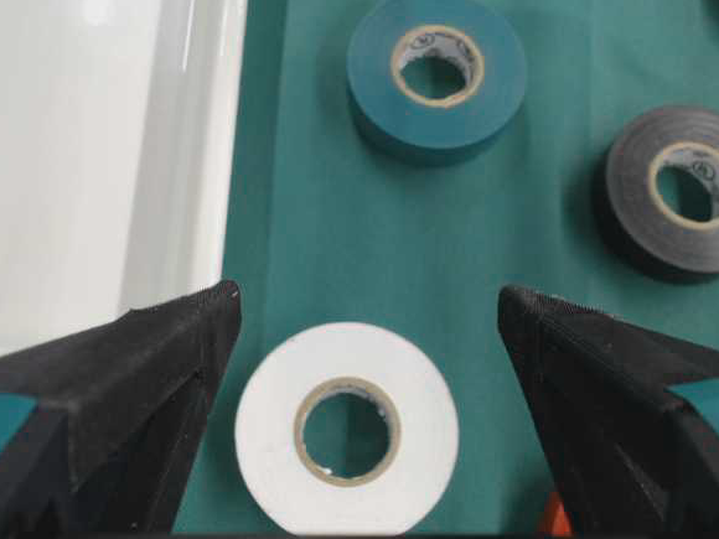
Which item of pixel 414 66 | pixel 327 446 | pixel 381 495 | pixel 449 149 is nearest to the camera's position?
pixel 381 495

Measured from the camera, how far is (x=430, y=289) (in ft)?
1.00

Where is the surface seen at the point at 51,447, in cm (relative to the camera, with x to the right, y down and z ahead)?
(-3.4, 2.0, 8.8)

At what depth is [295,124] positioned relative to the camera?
321 mm

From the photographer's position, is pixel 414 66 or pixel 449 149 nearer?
pixel 449 149

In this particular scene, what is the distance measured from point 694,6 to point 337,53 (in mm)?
163

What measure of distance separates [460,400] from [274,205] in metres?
0.10

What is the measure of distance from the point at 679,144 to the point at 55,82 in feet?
0.82

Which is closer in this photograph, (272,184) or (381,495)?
(381,495)

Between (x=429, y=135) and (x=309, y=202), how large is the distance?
5.4 centimetres

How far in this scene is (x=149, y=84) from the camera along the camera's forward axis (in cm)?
32.0

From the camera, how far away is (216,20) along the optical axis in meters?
0.29

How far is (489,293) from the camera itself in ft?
1.00

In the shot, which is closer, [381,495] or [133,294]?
[381,495]

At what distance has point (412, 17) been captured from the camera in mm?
321

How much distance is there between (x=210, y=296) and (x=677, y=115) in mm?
238

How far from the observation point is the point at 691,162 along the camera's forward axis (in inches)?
12.63

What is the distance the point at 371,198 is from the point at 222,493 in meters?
0.12

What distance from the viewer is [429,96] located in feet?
1.08

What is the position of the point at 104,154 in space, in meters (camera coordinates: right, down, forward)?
(-0.100, -0.045, 0.309)

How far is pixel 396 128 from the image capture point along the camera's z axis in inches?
12.02

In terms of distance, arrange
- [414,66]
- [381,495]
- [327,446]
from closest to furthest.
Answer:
[381,495], [327,446], [414,66]

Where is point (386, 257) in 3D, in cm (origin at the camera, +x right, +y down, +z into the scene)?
(1.0, -0.5, 30.7)
